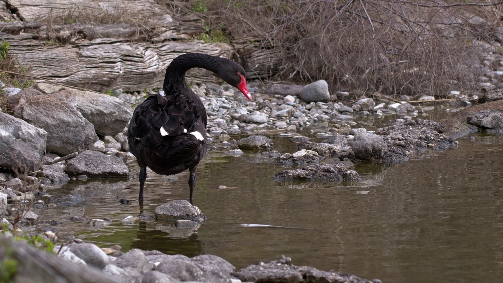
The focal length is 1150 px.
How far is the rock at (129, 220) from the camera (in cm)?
889.1
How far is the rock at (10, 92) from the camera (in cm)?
1504.7
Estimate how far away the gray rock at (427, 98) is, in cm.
2346.9
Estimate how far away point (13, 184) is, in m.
10.781
